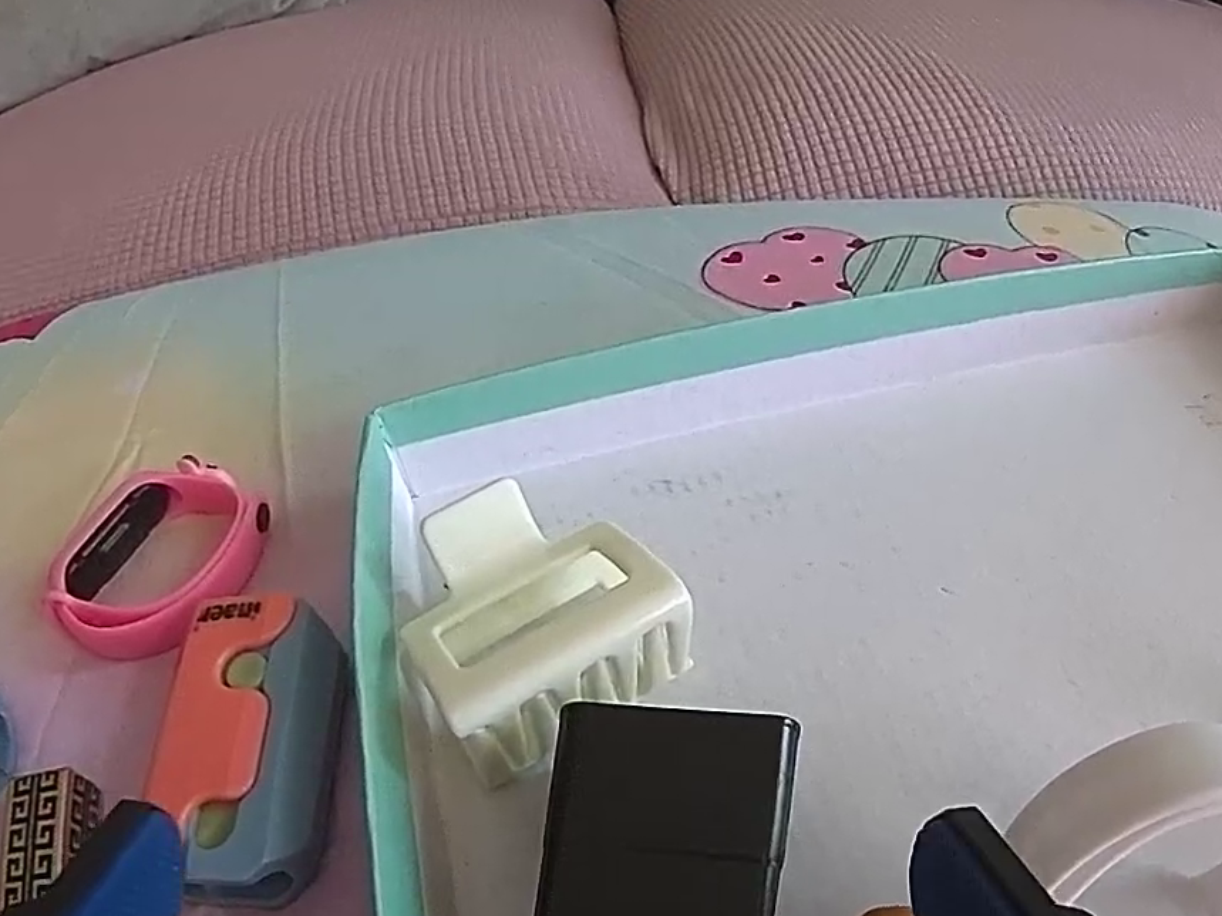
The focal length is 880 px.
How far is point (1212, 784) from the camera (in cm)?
10.1
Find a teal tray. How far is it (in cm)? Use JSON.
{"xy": [380, 829], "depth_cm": 14.5}
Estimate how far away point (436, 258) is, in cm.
31.5
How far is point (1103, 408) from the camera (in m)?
0.211
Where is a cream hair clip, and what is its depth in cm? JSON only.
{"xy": [546, 637], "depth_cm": 16.0}
